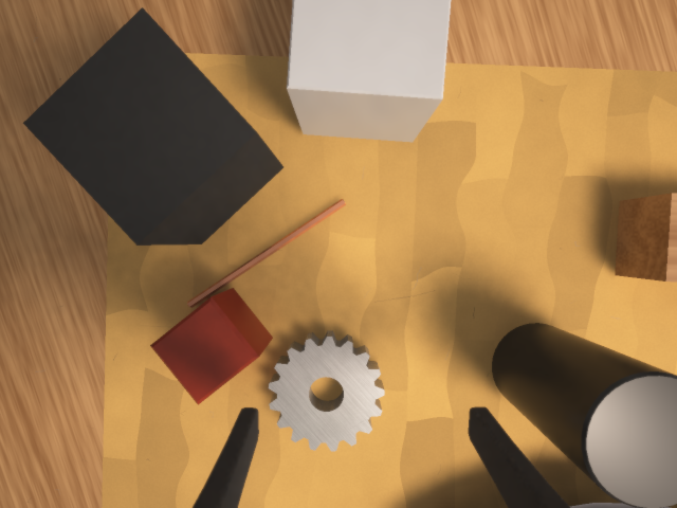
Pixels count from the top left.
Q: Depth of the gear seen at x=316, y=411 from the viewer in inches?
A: About 6 inches.
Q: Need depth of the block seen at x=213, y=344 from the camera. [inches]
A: It's about 5 inches away.
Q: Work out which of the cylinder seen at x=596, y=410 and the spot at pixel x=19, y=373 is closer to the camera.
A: The cylinder seen at x=596, y=410 is nearer the lens.
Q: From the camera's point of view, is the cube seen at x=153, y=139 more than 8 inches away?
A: No.
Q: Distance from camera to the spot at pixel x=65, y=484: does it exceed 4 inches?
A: Yes.
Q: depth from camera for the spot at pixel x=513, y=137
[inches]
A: 6 inches, roughly.
